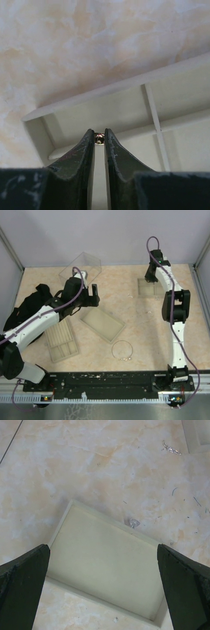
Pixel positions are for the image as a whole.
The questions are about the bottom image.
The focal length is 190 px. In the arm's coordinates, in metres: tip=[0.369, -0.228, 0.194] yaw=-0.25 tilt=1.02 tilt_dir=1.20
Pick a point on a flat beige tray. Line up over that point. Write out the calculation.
Flat beige tray: at (107, 569)
Going straight down, the gripper lands at: (83, 550)
Error right in the picture ≈ 0.041 m
Error up in the picture ≈ -0.033 m
Picture right, in the arm's axes = (cos(yaw), sin(yaw)) = (cos(-0.25), sin(-0.25)) = (0.969, -0.247)
Picture up, in the arm's axes = (-sin(yaw), cos(yaw)) = (0.247, 0.969)
Move = error right × picture right + error up × picture up = 0.041 × (0.969, -0.247) + (-0.033) × (0.247, 0.969) = (0.032, -0.042) m
Target = tip + move = (0.369, -0.228) + (0.032, -0.042) = (0.401, -0.270) m
Length of the move = √(0.032² + (-0.042)²) = 0.053 m
Lined up to begin with (within 0.02 m)? 0.053 ≥ 0.02, so no
